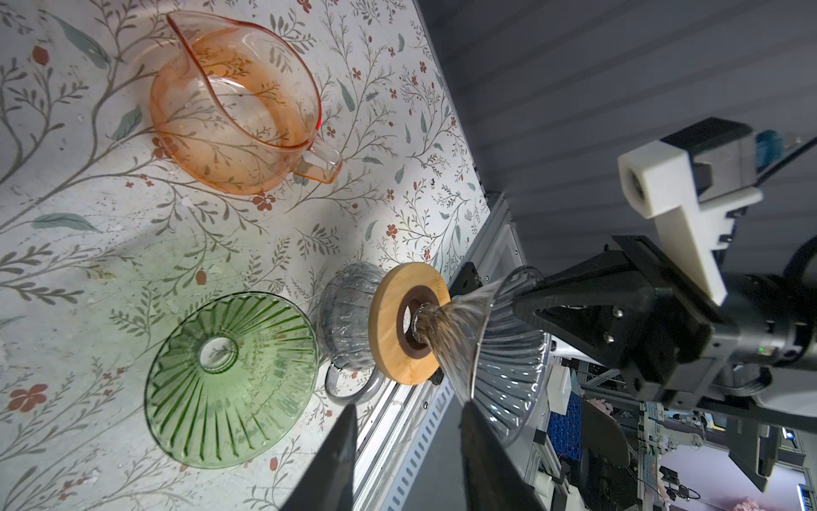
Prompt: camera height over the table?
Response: 27.5 cm

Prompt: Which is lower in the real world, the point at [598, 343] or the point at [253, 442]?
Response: The point at [253, 442]

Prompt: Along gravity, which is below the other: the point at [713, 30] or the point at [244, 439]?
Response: The point at [244, 439]

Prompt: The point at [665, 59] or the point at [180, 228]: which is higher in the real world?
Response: The point at [665, 59]

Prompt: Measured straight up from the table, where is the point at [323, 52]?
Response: 0.0 cm

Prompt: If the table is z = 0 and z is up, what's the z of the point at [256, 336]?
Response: 3.2 cm

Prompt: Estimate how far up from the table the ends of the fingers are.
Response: 20.8 cm

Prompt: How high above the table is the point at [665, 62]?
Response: 27.7 cm

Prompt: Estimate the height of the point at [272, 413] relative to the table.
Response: 6.4 cm

